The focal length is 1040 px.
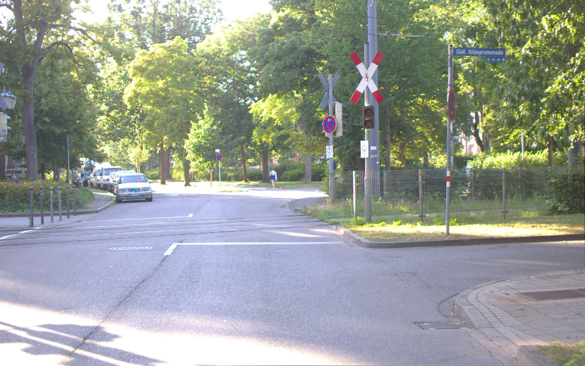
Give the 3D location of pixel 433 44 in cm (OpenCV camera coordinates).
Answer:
(540, -506, 3942)

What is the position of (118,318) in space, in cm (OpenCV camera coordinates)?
(-185, 148, 1118)

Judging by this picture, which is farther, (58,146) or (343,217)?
(58,146)

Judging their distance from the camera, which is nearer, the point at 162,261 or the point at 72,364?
the point at 72,364

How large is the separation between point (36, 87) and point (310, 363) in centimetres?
4034

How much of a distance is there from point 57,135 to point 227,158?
859 inches

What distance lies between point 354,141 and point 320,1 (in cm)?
629

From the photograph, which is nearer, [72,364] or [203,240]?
[72,364]

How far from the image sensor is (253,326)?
10.4 meters

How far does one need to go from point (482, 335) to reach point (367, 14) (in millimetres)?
28898

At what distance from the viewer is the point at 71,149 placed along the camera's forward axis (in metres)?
54.0

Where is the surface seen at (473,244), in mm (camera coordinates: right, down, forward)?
(3259, 1157, 18637)

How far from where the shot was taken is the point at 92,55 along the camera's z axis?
1885 inches

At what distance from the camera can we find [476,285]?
13.5 metres

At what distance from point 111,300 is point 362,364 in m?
4.90

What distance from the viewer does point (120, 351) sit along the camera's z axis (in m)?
9.01

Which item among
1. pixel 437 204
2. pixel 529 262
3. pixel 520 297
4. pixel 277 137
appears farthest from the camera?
pixel 277 137

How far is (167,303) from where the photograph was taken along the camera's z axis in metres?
12.1

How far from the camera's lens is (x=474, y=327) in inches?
401

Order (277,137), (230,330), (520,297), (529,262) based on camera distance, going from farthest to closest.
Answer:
(277,137) > (529,262) > (520,297) > (230,330)

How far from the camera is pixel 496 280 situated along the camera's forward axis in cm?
1404

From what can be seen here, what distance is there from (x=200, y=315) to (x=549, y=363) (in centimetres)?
449

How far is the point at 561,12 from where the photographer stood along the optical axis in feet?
68.8
